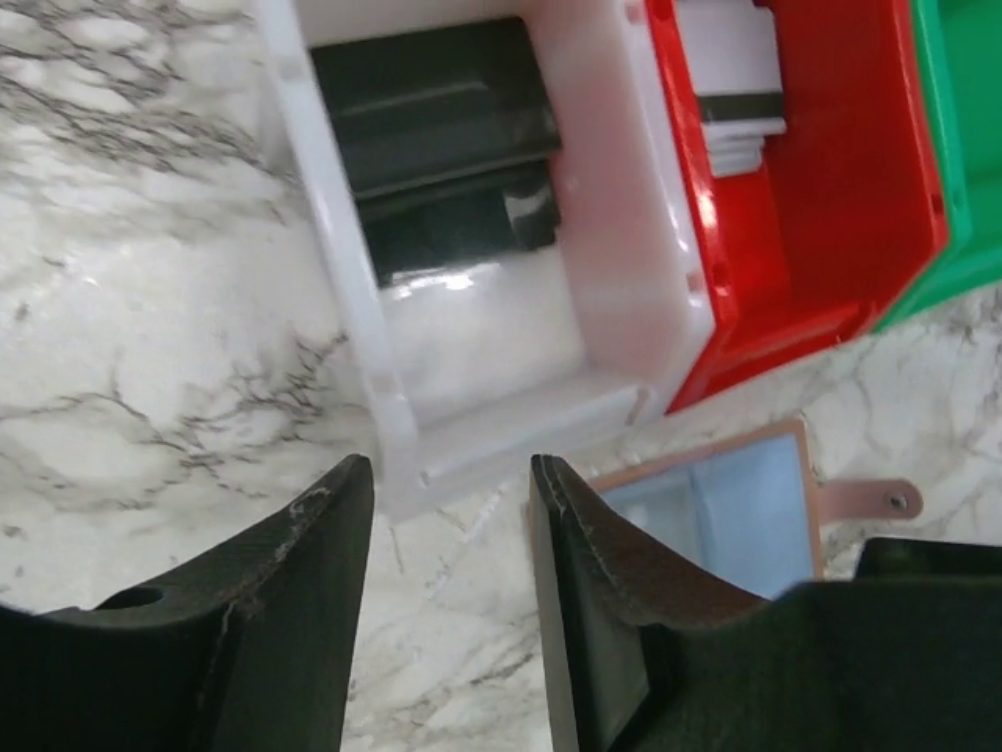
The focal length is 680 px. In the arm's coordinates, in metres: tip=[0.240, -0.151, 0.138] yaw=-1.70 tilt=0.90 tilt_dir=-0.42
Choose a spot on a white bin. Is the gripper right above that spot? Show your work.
White bin: pixel (630, 290)
Going straight down, the gripper lands at: (398, 444)
Offset right in the picture ≈ 0.096 m
Offset up in the picture ≈ 0.052 m
Picture right, in the arm's axes = (cos(yaw), sin(yaw)) = (cos(-1.70), sin(-1.70)) = (-0.129, -0.992)
Picture up, in the arm's axes = (-sin(yaw), cos(yaw)) = (0.992, -0.129)
Move = offset right × picture right + offset up × picture up = 0.096 × (-0.129, -0.992) + 0.052 × (0.992, -0.129) = (0.039, -0.102) m
Goal = tip + move = (0.240, -0.151) + (0.039, -0.102) = (0.279, -0.253) m
Distance to move = √(0.039² + (-0.102)²) = 0.109 m
Lined up (within 0.02 m)? 0.109 ≥ 0.02, so no
